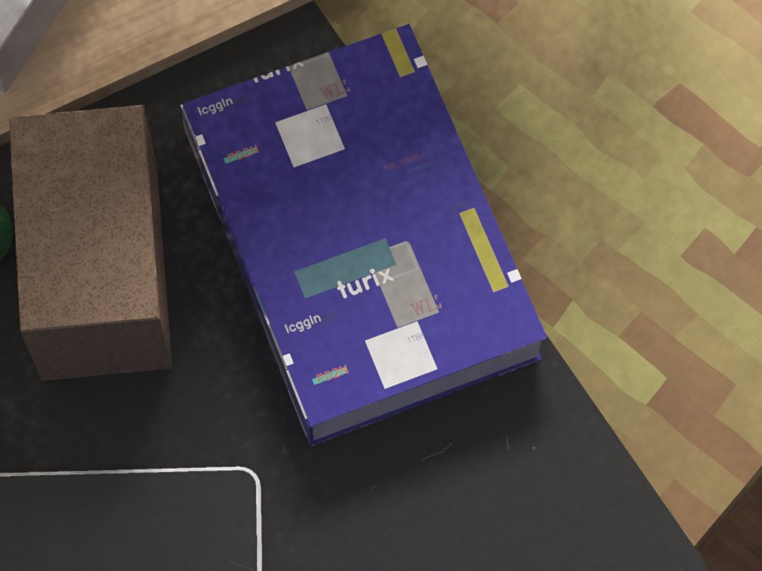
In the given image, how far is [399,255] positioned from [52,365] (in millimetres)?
177

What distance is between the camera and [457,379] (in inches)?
44.98

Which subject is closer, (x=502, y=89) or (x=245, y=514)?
(x=245, y=514)

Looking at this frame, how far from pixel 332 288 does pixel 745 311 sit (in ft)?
0.693

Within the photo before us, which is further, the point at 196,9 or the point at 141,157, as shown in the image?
the point at 196,9

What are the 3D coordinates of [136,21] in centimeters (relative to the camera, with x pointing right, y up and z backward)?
(-12.7, 13.7, -120.6)

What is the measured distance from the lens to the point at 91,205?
1.101 metres

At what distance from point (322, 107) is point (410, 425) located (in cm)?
16.6

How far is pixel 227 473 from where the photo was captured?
113.1 centimetres

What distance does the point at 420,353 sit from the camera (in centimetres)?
112.4

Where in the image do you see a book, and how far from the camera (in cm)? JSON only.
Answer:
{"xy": [362, 234], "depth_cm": 114.4}

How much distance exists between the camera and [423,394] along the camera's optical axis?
1.144 metres

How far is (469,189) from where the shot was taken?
3.781ft

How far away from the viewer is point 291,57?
1214 mm

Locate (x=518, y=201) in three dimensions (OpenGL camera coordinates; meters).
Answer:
(0.070, 0.043, -1.190)

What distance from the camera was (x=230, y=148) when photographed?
115.8cm

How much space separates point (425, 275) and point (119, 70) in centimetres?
19.8
